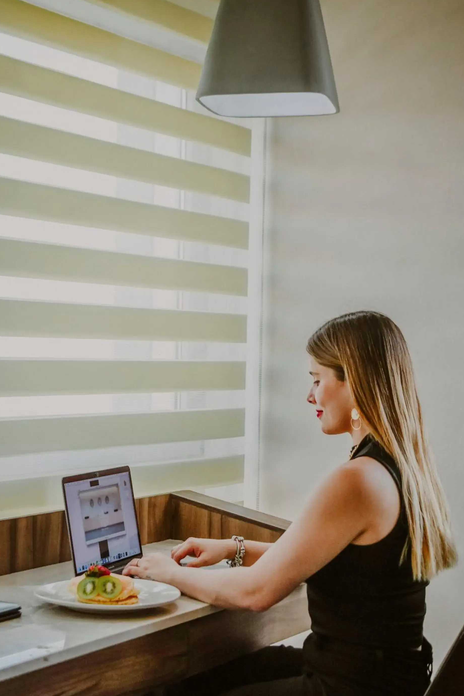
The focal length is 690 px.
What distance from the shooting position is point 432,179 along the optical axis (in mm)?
1855

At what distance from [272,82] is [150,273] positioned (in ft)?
2.43

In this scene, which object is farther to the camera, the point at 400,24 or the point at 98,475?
the point at 400,24

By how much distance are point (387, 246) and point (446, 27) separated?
0.58m

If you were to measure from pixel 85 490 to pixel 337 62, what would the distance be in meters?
1.46

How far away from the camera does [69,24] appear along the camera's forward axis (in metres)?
1.84

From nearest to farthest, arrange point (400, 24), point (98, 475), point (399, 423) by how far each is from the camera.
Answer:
point (399, 423)
point (98, 475)
point (400, 24)

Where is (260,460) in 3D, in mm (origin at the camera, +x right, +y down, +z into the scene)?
(96, 378, 2343)

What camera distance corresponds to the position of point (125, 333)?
6.42 feet

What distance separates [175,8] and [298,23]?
0.76 metres

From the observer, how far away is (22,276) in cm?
175

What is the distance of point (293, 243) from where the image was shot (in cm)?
226

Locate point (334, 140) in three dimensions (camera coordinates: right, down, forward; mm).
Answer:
(314, -635, 2118)

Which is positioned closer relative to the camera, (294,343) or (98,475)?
(98,475)

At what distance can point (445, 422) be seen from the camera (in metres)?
1.83

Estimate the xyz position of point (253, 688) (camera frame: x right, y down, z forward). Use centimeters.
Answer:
(4, 63, 129)

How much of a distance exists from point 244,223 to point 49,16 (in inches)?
32.9

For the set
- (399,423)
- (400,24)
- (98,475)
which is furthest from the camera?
(400,24)

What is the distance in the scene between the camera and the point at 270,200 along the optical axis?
2.34 metres

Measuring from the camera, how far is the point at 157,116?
6.69ft

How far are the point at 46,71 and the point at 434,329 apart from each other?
121 centimetres

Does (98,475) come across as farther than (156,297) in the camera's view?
No

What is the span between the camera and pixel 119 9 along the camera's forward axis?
75.8 inches
